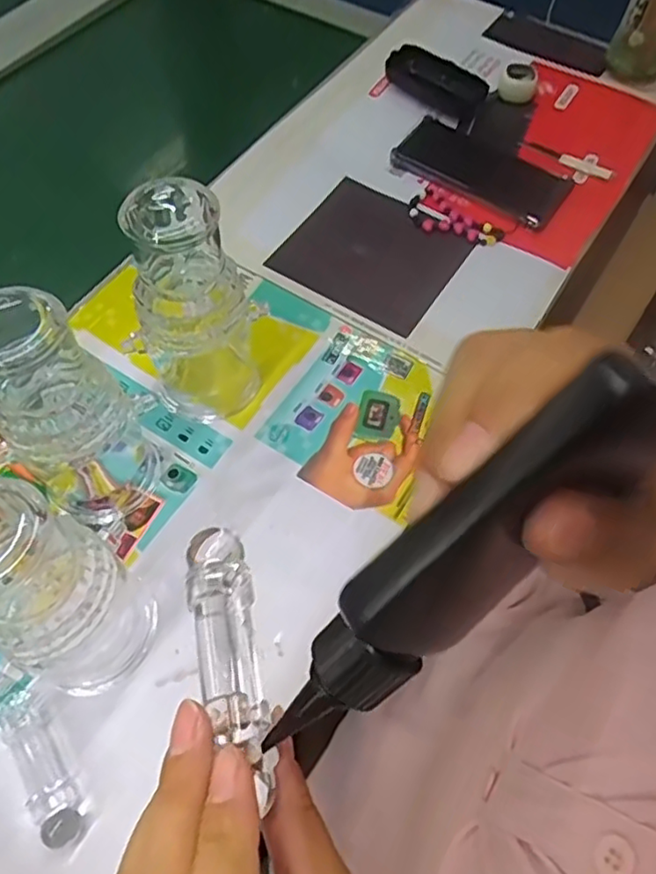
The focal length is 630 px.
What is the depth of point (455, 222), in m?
0.582
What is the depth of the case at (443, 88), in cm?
67.2
